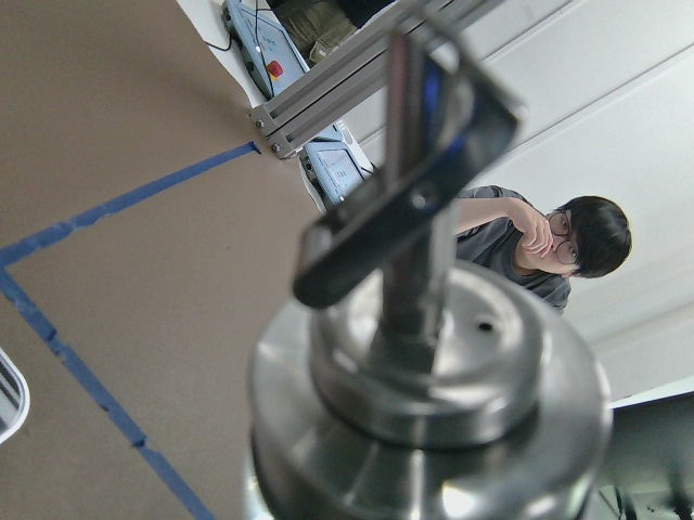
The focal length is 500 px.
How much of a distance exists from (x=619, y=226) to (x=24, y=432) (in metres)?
1.231

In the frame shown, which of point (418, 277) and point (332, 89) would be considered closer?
point (418, 277)

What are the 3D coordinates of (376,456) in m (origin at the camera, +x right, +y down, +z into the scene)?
(0.006, 0.043, 0.107)

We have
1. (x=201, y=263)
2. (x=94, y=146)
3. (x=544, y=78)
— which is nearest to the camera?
(x=94, y=146)

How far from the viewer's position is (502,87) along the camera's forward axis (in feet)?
0.304

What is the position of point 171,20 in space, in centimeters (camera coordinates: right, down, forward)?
(-19.5, -26.4, 55.3)

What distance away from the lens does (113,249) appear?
0.334 m

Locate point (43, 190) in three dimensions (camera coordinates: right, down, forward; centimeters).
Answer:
(-18.9, -4.2, 31.0)

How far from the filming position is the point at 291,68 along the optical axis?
40.78 inches

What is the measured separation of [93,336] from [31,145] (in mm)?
131

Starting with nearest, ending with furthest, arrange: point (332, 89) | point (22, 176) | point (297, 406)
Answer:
point (297, 406) → point (22, 176) → point (332, 89)

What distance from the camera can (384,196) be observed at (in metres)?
0.104

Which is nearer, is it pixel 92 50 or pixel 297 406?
pixel 297 406

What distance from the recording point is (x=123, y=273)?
33.2 centimetres

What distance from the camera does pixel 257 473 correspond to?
0.393 ft

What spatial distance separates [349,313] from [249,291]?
327mm

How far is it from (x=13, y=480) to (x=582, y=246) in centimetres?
120.3

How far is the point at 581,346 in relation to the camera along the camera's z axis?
0.126 metres

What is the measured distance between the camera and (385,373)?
0.111 meters

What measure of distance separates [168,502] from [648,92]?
2447 mm

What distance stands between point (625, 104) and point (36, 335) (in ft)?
7.998

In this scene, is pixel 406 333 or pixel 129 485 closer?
pixel 406 333

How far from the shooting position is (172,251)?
1.253ft
